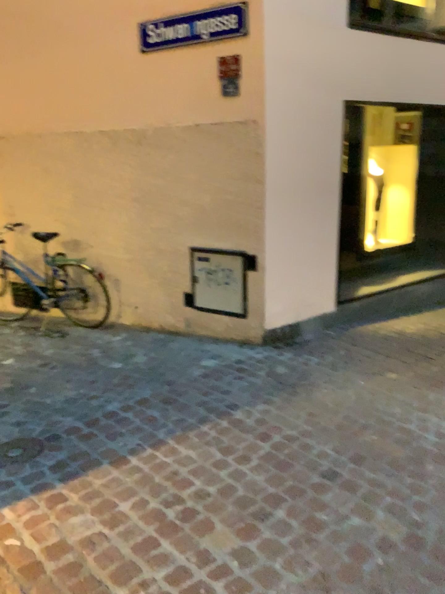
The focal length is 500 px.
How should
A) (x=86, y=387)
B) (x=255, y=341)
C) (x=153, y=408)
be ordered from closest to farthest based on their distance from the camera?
(x=153, y=408) < (x=86, y=387) < (x=255, y=341)

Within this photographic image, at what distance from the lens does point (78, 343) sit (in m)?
4.31

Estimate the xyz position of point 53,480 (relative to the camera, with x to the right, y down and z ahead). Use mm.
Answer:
(-764, 861, 2252)

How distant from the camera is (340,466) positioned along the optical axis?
234 cm

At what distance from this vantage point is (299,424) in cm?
273

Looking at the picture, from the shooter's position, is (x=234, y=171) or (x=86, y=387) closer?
(x=86, y=387)

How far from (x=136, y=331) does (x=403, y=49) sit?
330 cm

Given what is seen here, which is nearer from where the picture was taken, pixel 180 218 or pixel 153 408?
pixel 153 408

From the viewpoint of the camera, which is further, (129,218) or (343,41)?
(129,218)

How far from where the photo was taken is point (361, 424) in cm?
273

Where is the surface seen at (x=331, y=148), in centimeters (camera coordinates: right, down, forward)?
(86, -111, 389)

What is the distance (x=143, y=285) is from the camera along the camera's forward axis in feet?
14.6

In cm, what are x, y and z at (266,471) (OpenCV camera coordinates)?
(21, 84, 230)

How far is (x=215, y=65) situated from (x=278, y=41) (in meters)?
0.47

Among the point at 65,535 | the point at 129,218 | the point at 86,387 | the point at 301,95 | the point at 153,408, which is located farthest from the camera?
the point at 129,218

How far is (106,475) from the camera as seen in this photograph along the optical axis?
89.7 inches

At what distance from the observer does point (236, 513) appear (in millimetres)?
2018

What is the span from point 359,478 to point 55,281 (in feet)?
11.4

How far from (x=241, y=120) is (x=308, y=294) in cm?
147

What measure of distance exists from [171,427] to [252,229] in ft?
5.41

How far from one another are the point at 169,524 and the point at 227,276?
2.27m

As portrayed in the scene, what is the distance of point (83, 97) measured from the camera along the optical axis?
430cm

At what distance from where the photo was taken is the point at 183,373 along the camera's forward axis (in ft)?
11.3
